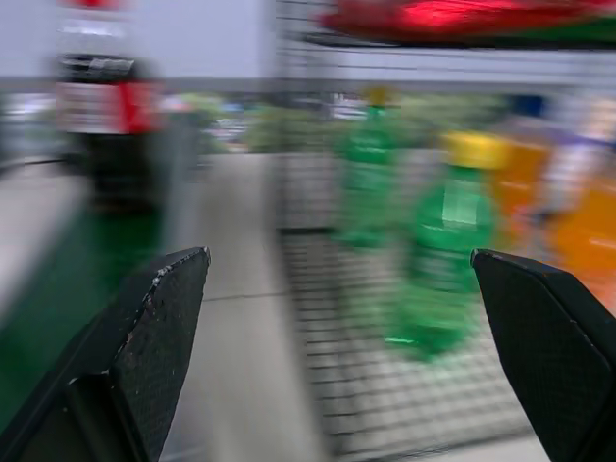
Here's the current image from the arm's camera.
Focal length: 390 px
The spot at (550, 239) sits 0.307 metres from the camera.
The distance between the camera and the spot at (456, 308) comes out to 0.251 metres.
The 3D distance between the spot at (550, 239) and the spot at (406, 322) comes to 0.143 metres.
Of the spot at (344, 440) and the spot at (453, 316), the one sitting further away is the spot at (453, 316).
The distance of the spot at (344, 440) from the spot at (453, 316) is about 0.105 metres.
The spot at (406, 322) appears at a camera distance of 0.268 metres.
